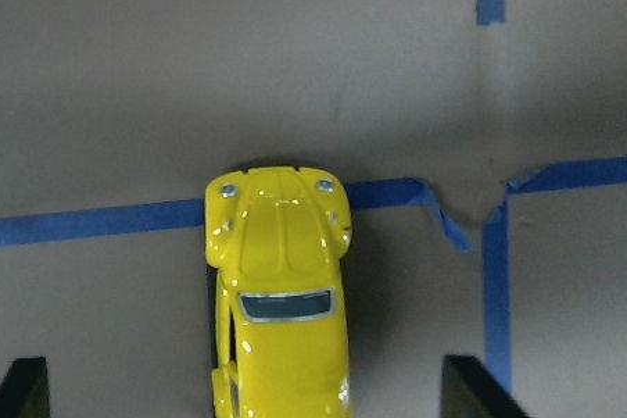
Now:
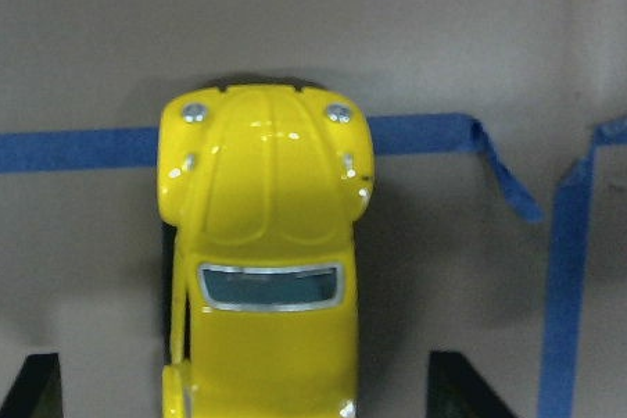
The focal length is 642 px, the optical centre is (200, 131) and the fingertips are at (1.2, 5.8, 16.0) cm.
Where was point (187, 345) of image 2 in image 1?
[233, 350]
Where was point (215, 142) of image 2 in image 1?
[244, 209]
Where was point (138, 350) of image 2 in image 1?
[192, 360]
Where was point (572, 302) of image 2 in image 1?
[503, 307]
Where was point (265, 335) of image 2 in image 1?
[285, 338]
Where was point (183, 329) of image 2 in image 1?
[229, 339]
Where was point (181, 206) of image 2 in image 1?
[222, 254]
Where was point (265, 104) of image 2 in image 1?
[275, 181]
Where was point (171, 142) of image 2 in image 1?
[213, 210]
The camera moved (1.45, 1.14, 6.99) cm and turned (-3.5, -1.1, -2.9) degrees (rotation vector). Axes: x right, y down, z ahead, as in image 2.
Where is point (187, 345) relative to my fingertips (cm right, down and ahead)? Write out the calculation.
Match in image 1: (233, 350)
Lens distortion: small
Corrected for the turn = (233, 350) rotated by (3.5, 1.1, 2.9) degrees = (235, 309)
Shift in x = 235 - 187 = 48 px
Pixels from centre = 235 - 200 = 35 px
Depth = (focal length · move right - pixels from centre · move ahead) / shift = (642 · 1.45 - 35 · 6.99) / 48 = (930.9 - 244.65) / 48 = 686.25 / 48 = 14.3 cm
Right of the camera = (x - centre x) · depth / focal length = (187 - 200) · 14.3 / 642 = -0.3 cm
Down from the camera = (y - centre y) · depth / focal length = (345 - 131) · 14.3 / 642 = 4.8 cm
Offset = (right, down, depth) - fingertips = (-0.3, 4.8, 14.3) - (1.2, 5.8, 16.0) = (-1.5, -1.0, -1.7) cm
Would closing now pinch that exact spot? maybe
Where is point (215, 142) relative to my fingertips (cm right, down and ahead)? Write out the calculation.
Match in image 1: (244, 209)
Lens distortion: small
Corrected for the turn = (244, 209) rotated by (3.5, 1.1, 2.9) degrees = (253, 172)
Shift in x = 253 - 215 = 38 px
Pixels from centre = 253 - 200 = 53 px
Depth = (focal length · move right - pixels from centre · move ahead) / shift = (642 · 1.45 - 53 · 6.99) / 38 = (930.9 - 370.47) / 38 = 560.43 / 38 = 14.7 cm
Right of the camera = (x - centre x) · depth / focal length = (215 - 200) · 14.7 / 642 = 0.3 cm
Down from the camera = (y - centre y) · depth / focal length = (142 - 131) · 14.7 / 642 = 0.3 cm
Offset = (right, down, depth) - fingertips = (0.3, 0.3, 14.7) - (1.2, 5.8, 16.0) = (-0.9, -5.5, -1.3) cm
Would closing now pinch that exact spot? no
